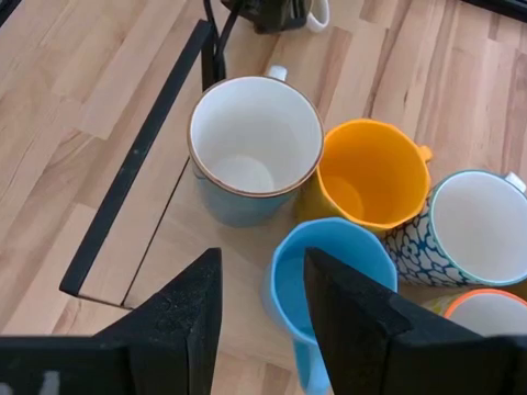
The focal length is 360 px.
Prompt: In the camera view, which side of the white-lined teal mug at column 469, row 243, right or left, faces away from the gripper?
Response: right

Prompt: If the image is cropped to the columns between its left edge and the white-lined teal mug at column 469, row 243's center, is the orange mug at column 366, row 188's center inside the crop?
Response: yes

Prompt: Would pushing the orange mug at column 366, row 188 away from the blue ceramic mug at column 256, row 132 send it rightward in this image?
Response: yes

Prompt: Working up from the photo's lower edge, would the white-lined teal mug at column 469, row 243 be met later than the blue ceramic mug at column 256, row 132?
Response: no

